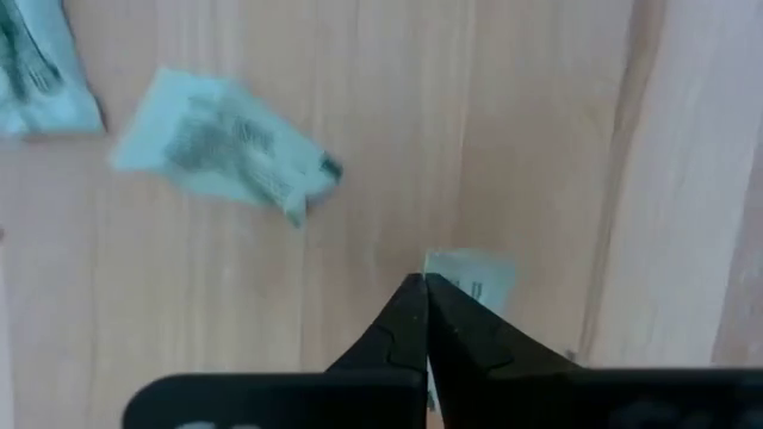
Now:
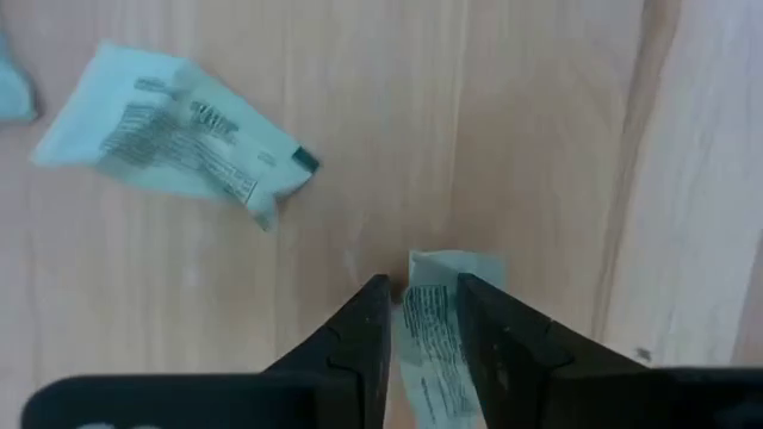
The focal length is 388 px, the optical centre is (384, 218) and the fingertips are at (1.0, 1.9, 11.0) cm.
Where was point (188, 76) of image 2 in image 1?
[232, 95]
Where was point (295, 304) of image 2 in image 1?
[319, 298]
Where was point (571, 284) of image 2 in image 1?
[566, 280]
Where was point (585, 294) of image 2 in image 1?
[579, 290]
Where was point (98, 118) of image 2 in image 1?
[158, 131]
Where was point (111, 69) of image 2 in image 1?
[168, 90]
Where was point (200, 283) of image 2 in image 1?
[237, 278]
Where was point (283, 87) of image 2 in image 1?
[312, 105]
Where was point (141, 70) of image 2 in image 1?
[192, 91]
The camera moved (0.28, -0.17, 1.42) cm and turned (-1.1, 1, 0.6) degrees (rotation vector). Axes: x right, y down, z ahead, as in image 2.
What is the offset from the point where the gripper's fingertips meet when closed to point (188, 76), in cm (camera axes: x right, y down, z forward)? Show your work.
Same point in image 1: (232, 95)
Lens distortion: small
Without the rotation = (232, 95) rotated by (1.1, -1, -0.6) degrees = (222, 88)
Shift in x = 222 − 188 = 34 px
Pixels from centre = 222 − 384 = -162 px
Depth = (focal length × move right − pixels from centre × move ahead) ÷ shift = (388 × 0.28 − (-162) × 1.42) ÷ 34 = (108.64 − (-230.04)) ÷ 34 = 338.68 ÷ 34 = 10.0 cm
Right of the camera = (x − centre x) × depth ÷ focal length = (188 − 384) × 10.0 ÷ 388 = -5.1 cm
Down from the camera = (y − centre y) × depth ÷ focal length = (76 − 218) × 10.0 ÷ 388 = -3.7 cm
From the fingertips = (right, down, depth) − fingertips = (-5.1, -3.7, 10.0) − (1.0, 1.9, 11.0) = (-6.1, -5.6, -1.0) cm
Between the fingers? no
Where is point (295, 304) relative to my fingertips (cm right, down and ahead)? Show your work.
Same point in image 1: (319, 298)
Lens distortion: small, but the shift is too small to rely on once the turn is undone
Depth ≈ 10.7 cm
Right of the camera = (x − centre x) × depth ÷ focal length = (295 − 384) × 10.7 ÷ 388 = -2.5 cm
Down from the camera = (y − centre y) × depth ÷ focal length = (304 − 218) × 10.7 ÷ 388 = 2.4 cm
From the fingertips = (right, down, depth) − fingertips = (-2.5, 2.4, 10.7) − (1.0, 1.9, 11.0) = (-3.5, 0.5, -0.3) cm
Between the fingers? maybe
